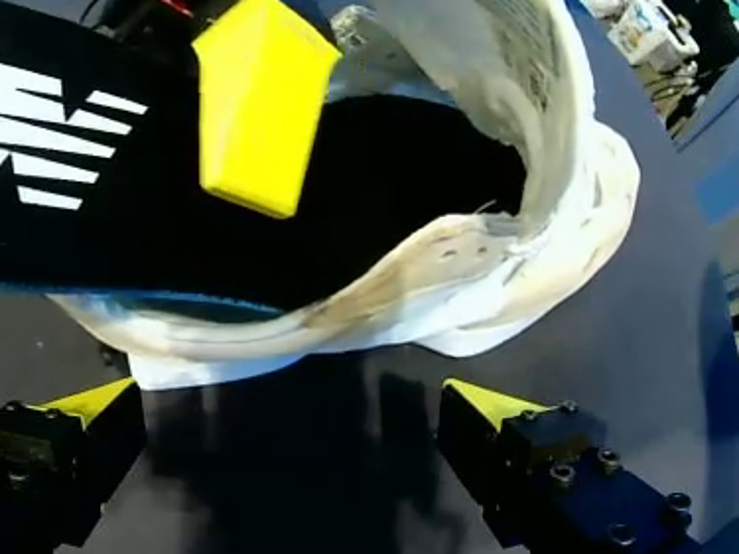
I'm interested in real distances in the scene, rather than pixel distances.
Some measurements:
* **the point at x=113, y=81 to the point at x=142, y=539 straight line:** 199 millimetres.
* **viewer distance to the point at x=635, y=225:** 256 millimetres.
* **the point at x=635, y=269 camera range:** 245 millimetres.
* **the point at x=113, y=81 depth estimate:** 58 millimetres.
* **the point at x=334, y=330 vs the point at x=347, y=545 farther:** The point at x=347, y=545.
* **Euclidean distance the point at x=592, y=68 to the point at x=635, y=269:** 186 millimetres.
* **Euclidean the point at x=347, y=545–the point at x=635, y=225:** 269 millimetres.
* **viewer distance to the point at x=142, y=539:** 151 millimetres.
